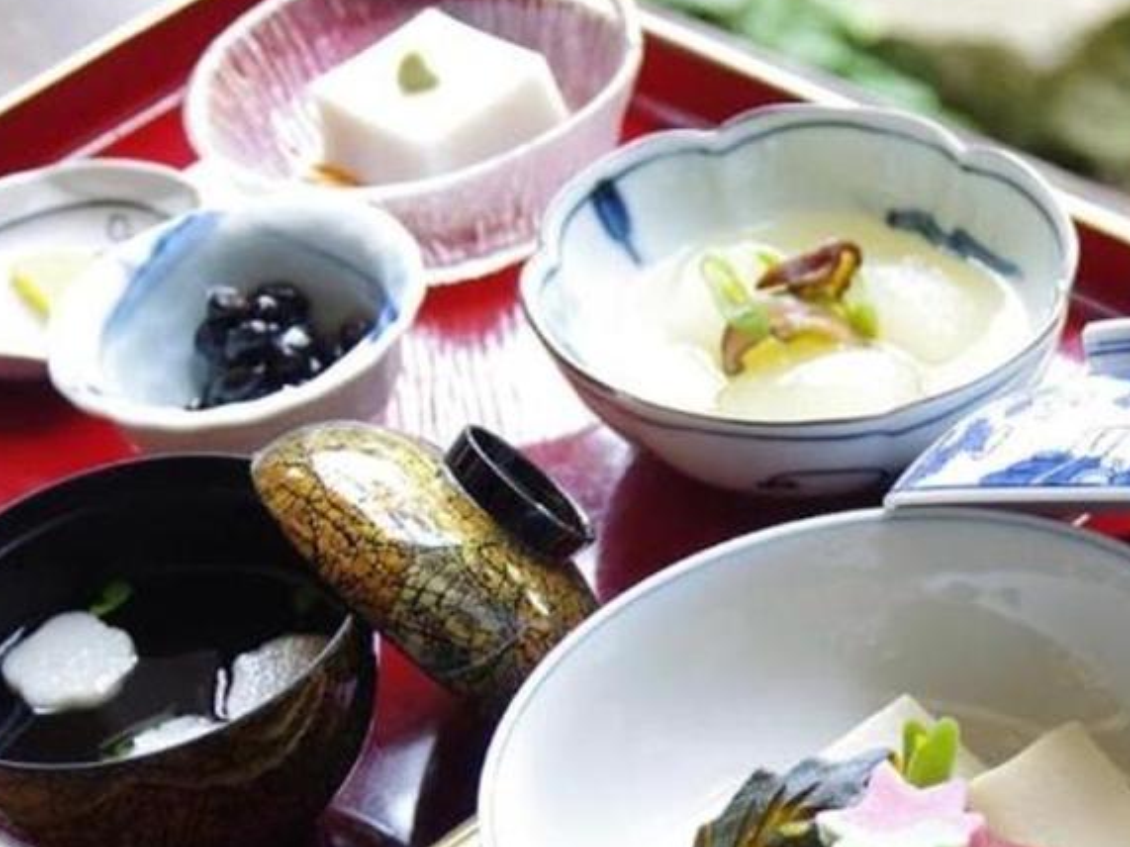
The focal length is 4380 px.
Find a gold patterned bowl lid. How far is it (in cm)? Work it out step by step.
Location: (434, 545)
Edges: (268, 446), (574, 628)
Span in the image = sqrt((574 - 268)^2 + (628 - 446)^2) = 356 px
True span: about 7.6 cm
Distance = focal length * true span / span in the image = 4380 * 7.6 / 356 = 93.5 cm
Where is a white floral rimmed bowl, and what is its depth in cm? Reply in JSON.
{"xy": [806, 687], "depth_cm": 94.6}
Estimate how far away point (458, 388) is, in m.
1.08
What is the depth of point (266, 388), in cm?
103.8
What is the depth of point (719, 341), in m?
1.03
